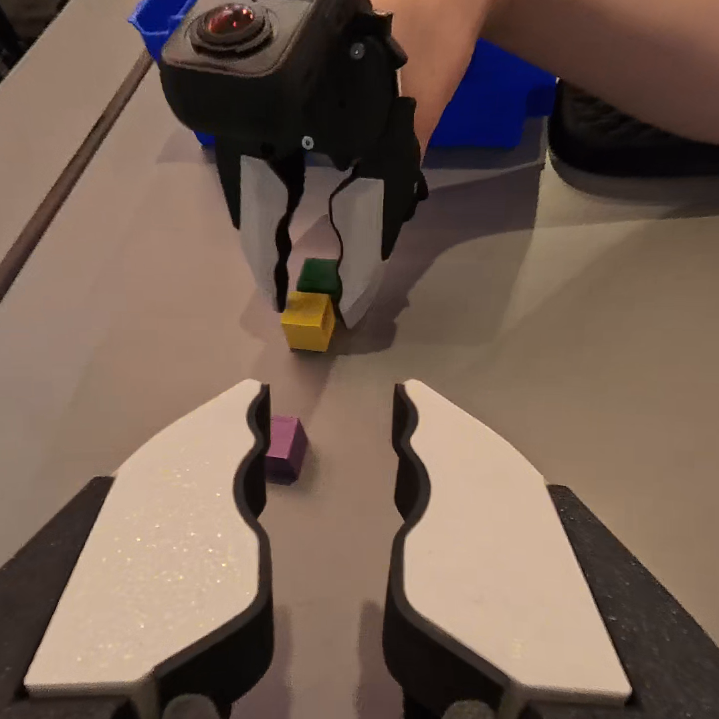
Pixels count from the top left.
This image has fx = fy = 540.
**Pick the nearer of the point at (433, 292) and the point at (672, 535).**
The point at (672, 535).

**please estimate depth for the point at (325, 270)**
342mm.

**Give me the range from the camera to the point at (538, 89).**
385mm.

